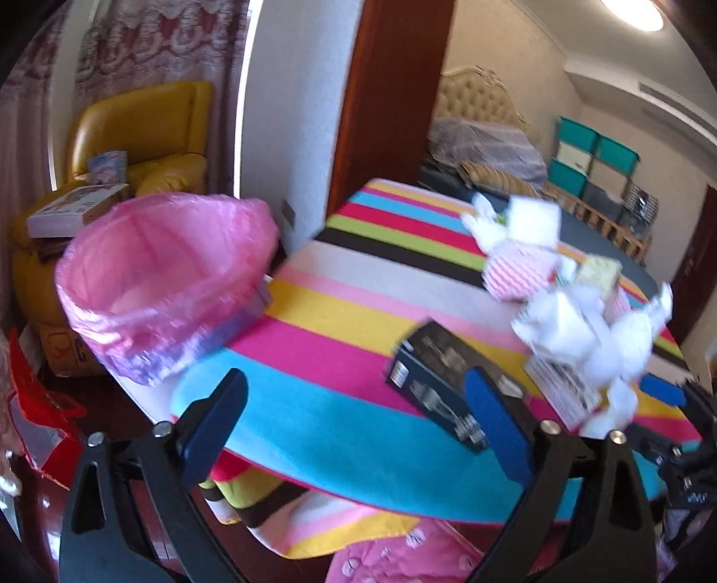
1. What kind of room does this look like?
A bedroom in a home
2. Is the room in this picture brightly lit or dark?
Fairly brightly lit
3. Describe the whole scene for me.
A table with a colorful striped cover holds a bin lined with a pink plastic bag, a dark box and a cluster of white and pink items. Dark gripper jaws with blue pads reach in from the bottom of the view. Behind the table are a yellow armchair by patterned curtains and a bed with a tufted headboard.
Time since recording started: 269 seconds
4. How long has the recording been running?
269 seconds
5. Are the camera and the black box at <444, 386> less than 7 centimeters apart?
no
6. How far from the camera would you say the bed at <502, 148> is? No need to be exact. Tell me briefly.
160 centimeters or so.
